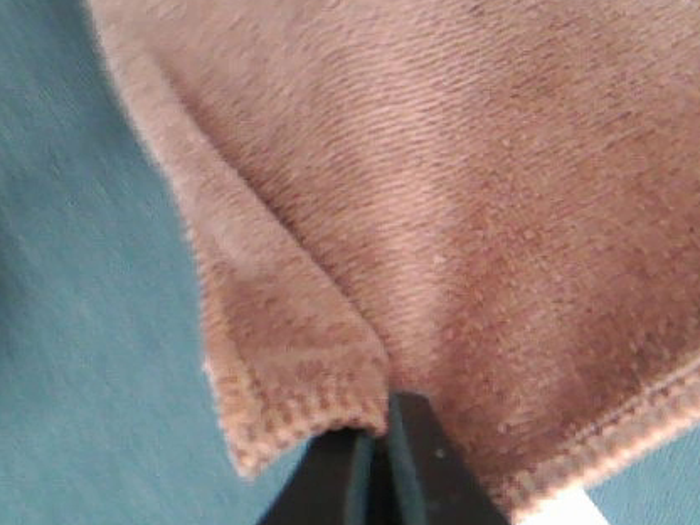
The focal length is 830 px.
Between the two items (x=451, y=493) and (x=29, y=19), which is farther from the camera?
(x=29, y=19)

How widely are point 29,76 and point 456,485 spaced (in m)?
0.183

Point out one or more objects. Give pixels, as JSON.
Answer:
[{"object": "brown towel", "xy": [542, 157]}]

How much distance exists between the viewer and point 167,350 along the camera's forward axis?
0.258m

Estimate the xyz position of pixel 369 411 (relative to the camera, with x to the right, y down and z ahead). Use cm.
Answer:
(0.3, 1.9, 10.9)

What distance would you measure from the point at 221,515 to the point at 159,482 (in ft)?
0.078

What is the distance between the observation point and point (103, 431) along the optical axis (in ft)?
0.876

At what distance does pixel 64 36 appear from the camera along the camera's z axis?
0.223 meters

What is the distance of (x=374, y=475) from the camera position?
9.9 centimetres

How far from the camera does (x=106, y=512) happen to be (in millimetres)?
278

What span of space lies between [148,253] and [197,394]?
0.049m

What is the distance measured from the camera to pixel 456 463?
3.76 inches

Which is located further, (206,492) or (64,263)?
(206,492)

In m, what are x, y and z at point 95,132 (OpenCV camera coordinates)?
(-0.071, -0.036, 0.232)

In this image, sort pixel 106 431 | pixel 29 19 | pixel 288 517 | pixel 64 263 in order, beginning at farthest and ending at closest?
pixel 106 431
pixel 64 263
pixel 29 19
pixel 288 517

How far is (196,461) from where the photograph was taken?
10.73 inches

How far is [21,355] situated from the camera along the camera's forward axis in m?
0.256

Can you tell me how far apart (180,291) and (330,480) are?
0.546 feet
